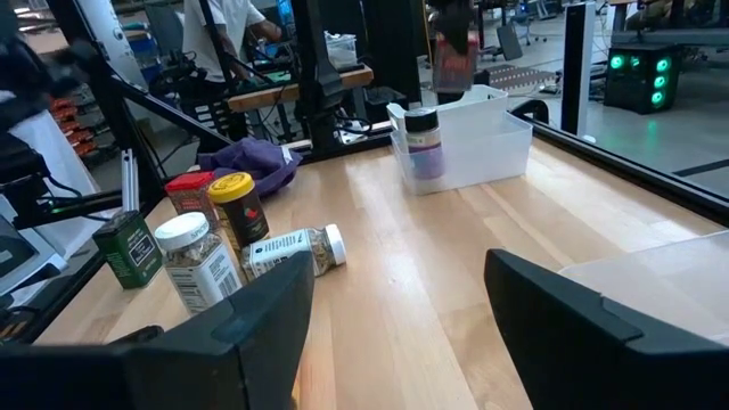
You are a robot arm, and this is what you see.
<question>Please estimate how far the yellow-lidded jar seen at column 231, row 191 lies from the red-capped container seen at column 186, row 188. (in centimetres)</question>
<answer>18.3 centimeters</answer>
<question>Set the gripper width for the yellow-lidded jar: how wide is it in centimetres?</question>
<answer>4.9 centimeters</answer>
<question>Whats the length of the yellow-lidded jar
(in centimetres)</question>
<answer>7.9 centimeters</answer>
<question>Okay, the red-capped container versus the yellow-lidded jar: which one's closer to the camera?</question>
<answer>The yellow-lidded jar</answer>
